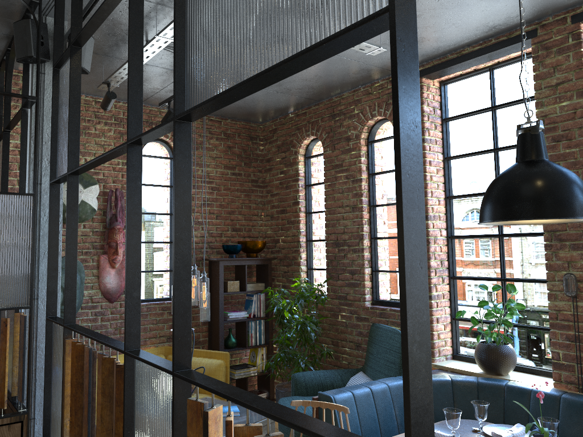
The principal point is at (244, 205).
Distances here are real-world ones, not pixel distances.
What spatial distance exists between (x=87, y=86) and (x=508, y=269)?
158 inches

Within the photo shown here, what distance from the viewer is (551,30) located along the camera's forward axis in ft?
11.3

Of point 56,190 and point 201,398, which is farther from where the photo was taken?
point 201,398

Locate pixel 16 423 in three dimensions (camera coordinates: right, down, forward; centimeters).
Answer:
(-128, 123, 283)

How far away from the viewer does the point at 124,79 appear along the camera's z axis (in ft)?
13.8

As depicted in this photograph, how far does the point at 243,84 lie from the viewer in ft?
3.50

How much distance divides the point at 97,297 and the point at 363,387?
2.74 metres

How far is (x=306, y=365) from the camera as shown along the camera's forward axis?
4.59m

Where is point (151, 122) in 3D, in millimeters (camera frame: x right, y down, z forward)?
(-992, -898, 5391)

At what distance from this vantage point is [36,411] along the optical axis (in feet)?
10.3

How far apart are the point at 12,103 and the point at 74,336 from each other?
285cm

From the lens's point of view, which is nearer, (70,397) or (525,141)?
(70,397)

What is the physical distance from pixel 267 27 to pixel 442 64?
11.6 feet

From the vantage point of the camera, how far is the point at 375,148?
4.86m

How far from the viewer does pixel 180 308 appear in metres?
1.30

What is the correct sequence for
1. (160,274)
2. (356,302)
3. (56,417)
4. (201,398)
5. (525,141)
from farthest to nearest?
1. (160,274)
2. (356,302)
3. (201,398)
4. (525,141)
5. (56,417)

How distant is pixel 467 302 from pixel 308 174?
7.23ft

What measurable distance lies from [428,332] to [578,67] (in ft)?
11.1

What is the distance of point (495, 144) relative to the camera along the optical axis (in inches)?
157

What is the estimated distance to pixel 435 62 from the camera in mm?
4182

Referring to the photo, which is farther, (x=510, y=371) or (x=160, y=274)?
(x=160, y=274)

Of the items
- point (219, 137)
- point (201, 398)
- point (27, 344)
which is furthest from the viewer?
point (219, 137)

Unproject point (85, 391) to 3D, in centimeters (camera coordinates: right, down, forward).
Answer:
(-60, 71, 192)
